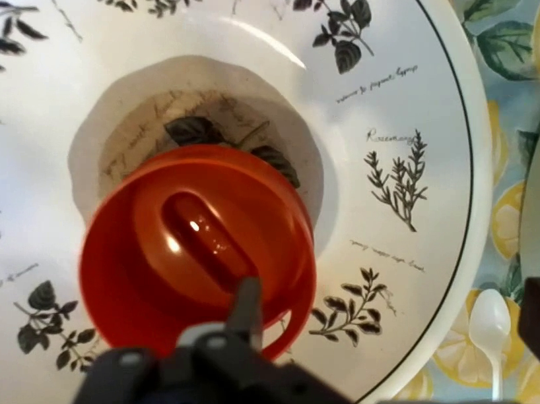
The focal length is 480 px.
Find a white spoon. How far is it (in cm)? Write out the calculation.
Location: (491, 323)
Endpoints: (472, 344), (509, 344)
Span in pixels = 509 - 472 = 37 px
Actual span ≈ 2.7 cm
Distance = focal length * actual span / span in pixels = 480 * 2.7 / 37 = 35.0 cm
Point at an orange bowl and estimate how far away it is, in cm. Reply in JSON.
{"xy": [177, 244], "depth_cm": 29.6}
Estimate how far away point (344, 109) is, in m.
0.284
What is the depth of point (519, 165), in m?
0.318
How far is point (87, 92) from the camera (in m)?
0.276
